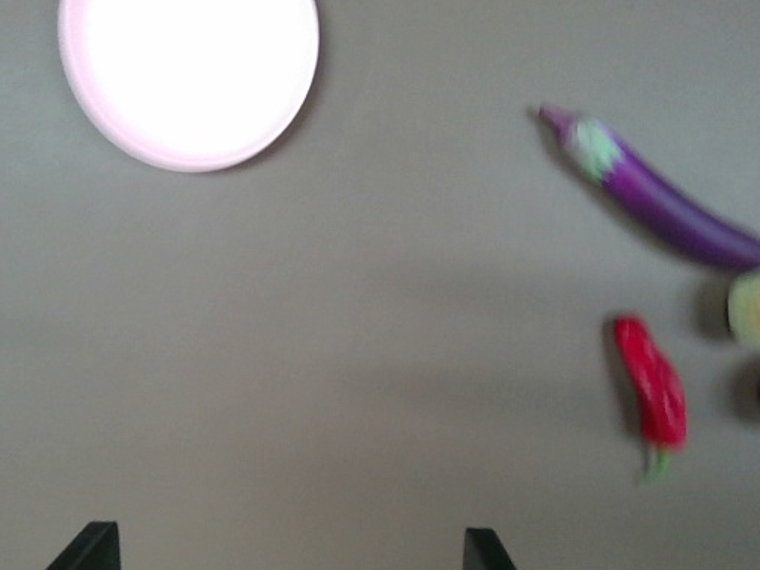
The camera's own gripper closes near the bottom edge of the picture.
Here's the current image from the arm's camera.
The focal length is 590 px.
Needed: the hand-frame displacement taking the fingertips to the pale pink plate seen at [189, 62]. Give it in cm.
left 10.3, then up 25.9, then forward 33.0

